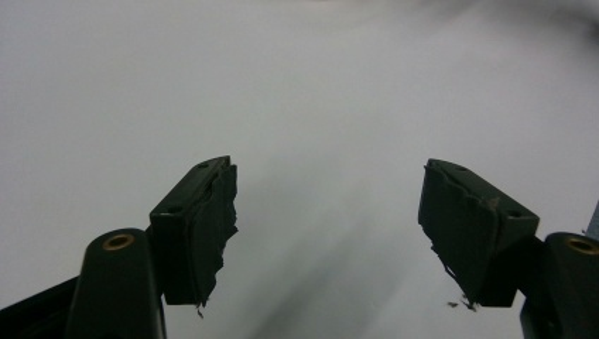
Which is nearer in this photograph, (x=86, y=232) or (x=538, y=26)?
(x=86, y=232)

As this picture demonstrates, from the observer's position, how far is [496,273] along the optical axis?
0.240 ft

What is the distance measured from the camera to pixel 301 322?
0.15 metres

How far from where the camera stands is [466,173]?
0.09 meters

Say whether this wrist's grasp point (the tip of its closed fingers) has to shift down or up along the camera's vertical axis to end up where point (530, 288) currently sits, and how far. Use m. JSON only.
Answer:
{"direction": "down", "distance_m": 0.020}

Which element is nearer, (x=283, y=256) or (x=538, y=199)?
(x=283, y=256)

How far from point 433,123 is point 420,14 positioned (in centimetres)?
14.1

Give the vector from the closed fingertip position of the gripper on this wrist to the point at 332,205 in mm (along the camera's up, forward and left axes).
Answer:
(-14, 74, -11)

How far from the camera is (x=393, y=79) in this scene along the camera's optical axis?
0.25 metres

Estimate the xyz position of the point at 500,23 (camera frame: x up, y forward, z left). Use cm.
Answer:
(14.5, 30.1, -19.9)

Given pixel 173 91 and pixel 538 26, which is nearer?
pixel 173 91

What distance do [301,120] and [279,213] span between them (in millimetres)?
74

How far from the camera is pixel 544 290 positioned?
6.4cm

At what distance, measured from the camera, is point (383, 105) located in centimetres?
23.4

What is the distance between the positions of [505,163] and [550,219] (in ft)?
0.14

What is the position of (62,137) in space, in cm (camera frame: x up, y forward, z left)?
(2.1, 20.3, 15.8)

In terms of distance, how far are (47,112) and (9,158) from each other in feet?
0.13

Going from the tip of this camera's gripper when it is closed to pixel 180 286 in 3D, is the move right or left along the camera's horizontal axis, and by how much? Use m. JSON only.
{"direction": "left", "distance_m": 0.038}

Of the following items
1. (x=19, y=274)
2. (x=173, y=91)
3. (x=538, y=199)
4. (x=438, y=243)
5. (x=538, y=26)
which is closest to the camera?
(x=438, y=243)

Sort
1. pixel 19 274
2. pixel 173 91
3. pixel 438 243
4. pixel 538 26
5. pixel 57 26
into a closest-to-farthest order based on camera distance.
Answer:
pixel 438 243
pixel 19 274
pixel 173 91
pixel 57 26
pixel 538 26

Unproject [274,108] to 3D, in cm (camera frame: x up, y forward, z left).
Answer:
(4.6, 22.7, 1.8)

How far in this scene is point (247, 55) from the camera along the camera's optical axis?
10.05 inches

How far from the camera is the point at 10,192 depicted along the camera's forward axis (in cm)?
18.1

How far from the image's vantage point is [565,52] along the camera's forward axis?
0.28m

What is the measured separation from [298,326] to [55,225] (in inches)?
5.77

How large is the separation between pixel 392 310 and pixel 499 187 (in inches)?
4.44

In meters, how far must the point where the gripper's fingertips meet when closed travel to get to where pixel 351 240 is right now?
0.07
